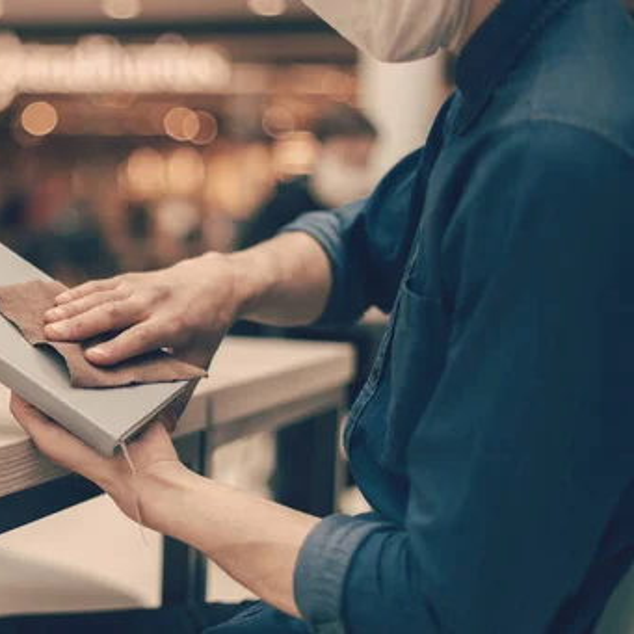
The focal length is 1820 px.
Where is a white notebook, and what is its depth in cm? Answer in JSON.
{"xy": [10, 354], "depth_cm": 128.3}
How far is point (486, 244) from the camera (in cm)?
111.3
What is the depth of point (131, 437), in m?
1.29
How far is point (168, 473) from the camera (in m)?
1.27
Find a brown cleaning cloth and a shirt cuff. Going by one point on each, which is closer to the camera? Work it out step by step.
Brown cleaning cloth: at (80, 370), depth ~ 128.4 cm
Shirt cuff: at (333, 251), depth ~ 157.8 cm
Depths: 128.4 < 157.8
Closer: brown cleaning cloth
